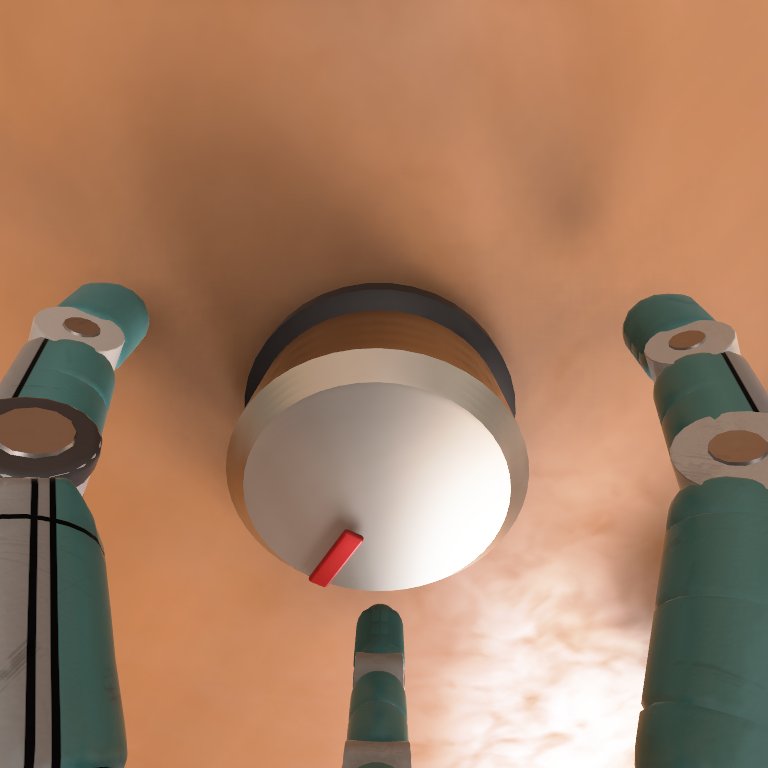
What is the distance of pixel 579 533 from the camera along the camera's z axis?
0.582 ft

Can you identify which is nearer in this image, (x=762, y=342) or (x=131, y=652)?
(x=762, y=342)

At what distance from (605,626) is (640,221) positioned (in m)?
0.181

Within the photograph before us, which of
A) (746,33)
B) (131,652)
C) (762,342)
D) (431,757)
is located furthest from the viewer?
(431,757)

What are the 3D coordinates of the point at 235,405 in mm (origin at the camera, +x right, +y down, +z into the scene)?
(-52, 8, 152)

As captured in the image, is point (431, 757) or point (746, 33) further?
point (431, 757)

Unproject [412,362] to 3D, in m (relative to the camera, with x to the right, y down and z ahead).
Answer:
(0.006, -0.005, 0.098)

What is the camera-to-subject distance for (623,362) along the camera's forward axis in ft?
0.470

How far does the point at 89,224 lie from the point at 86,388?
0.073m

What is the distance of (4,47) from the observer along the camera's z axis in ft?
0.352

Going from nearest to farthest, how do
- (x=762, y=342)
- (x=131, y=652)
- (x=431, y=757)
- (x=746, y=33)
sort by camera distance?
(x=746, y=33) → (x=762, y=342) → (x=131, y=652) → (x=431, y=757)

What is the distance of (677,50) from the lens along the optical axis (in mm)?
106

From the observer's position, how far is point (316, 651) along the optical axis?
21.4cm

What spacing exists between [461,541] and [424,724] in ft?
0.637

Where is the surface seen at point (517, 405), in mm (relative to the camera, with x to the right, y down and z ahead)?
(46, 7, 151)

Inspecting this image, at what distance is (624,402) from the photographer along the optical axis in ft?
0.492

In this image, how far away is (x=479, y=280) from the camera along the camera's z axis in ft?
0.432

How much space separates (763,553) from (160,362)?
6.08 inches

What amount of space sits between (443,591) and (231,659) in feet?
0.378

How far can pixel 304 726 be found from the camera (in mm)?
245

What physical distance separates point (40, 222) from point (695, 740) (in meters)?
0.174

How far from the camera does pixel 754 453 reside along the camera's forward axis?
0.206 ft

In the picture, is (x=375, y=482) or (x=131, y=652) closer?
(x=375, y=482)
